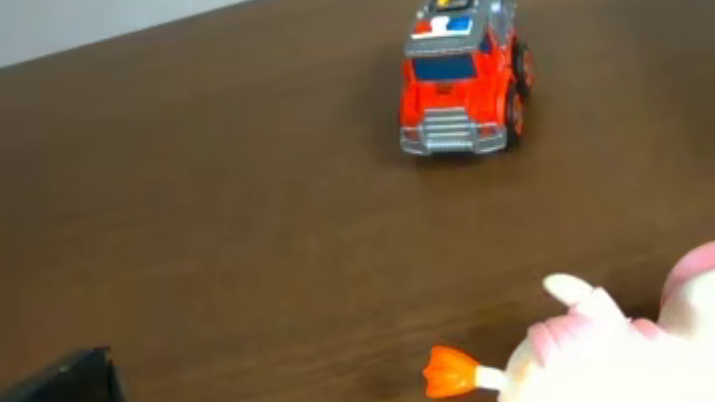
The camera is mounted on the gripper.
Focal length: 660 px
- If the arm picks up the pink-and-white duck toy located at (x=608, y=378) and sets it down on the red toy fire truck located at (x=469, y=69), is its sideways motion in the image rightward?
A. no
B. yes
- A.
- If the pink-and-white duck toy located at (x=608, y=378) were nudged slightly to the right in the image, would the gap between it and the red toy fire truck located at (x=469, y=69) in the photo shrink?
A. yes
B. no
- B.
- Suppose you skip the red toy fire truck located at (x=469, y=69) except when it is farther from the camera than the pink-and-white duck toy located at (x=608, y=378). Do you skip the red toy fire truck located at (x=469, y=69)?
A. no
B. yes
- A.
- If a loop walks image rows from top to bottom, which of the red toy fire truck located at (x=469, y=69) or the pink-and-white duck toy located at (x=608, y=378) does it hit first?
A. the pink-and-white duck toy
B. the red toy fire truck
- B.
